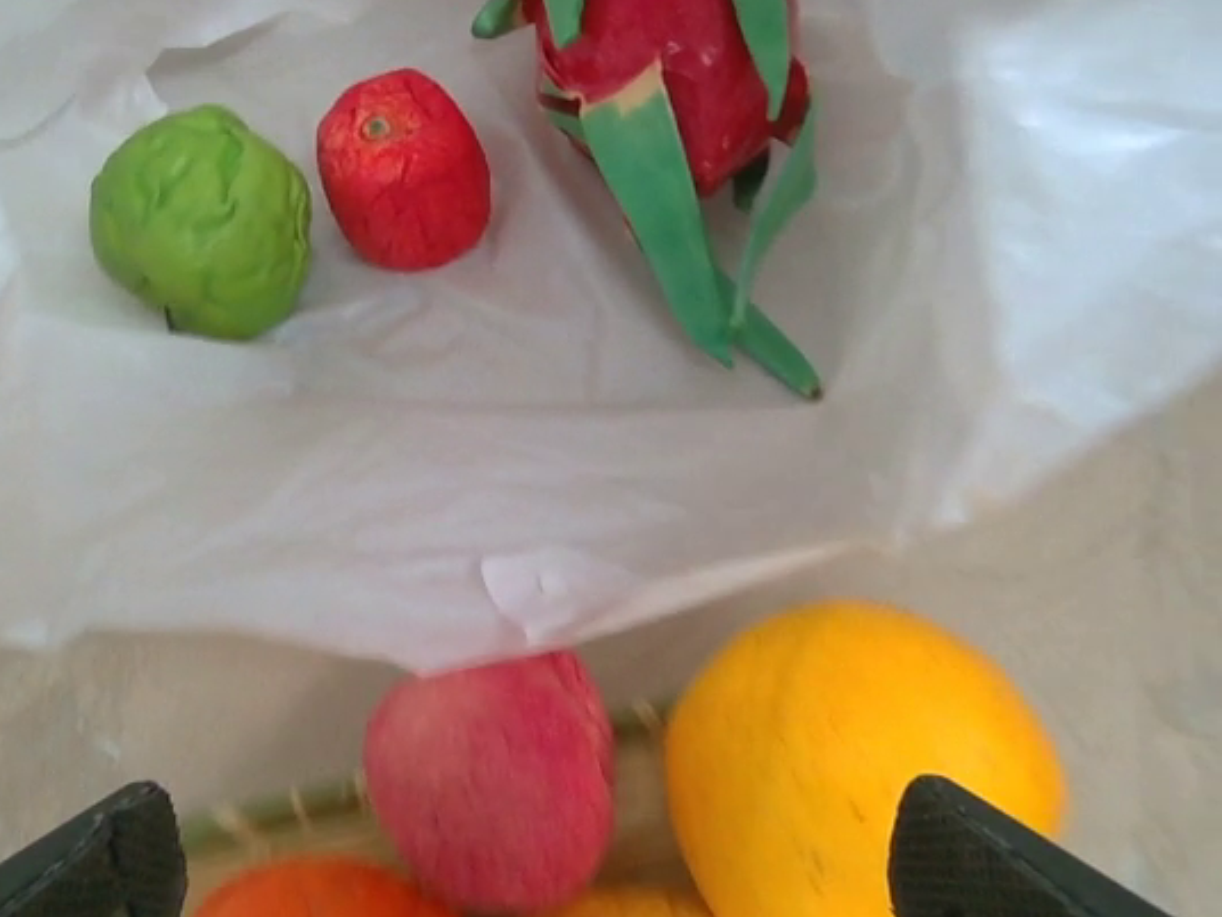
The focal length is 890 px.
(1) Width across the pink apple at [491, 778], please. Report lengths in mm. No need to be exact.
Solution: 52 millimeters
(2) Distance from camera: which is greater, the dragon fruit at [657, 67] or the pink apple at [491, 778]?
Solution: the dragon fruit
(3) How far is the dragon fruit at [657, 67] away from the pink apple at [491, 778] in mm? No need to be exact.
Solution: 214 millimeters
